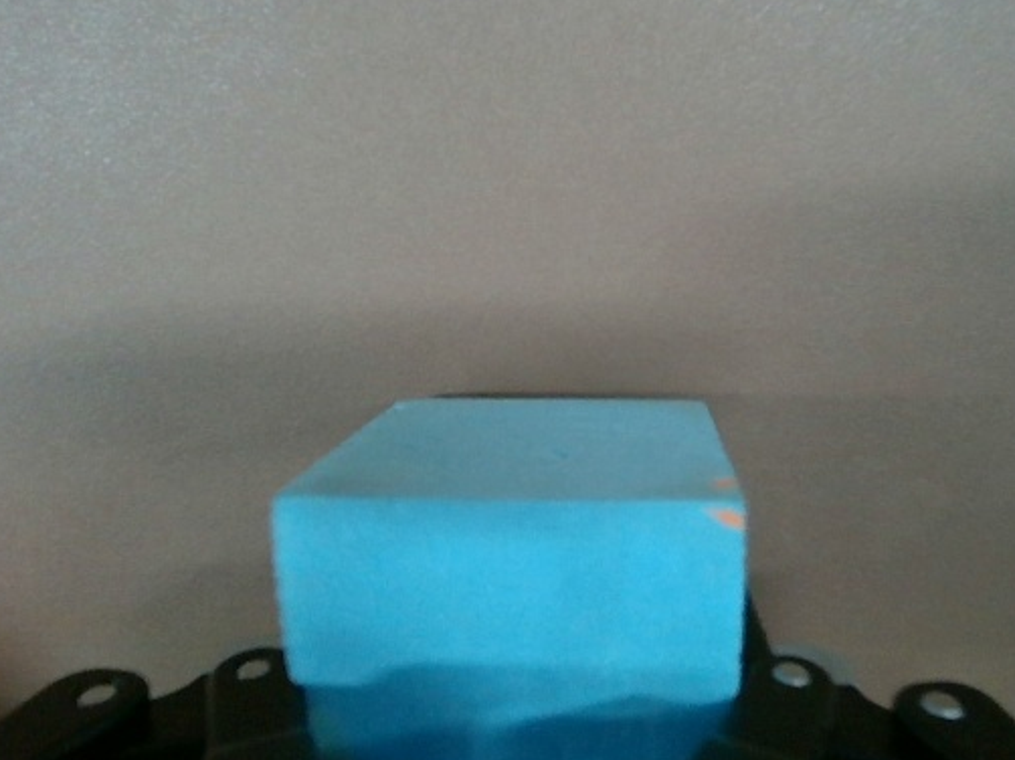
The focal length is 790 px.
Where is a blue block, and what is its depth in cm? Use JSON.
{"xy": [514, 575], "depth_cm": 9.5}
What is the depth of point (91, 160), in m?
0.15
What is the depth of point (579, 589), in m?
0.10
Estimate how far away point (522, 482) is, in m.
0.10
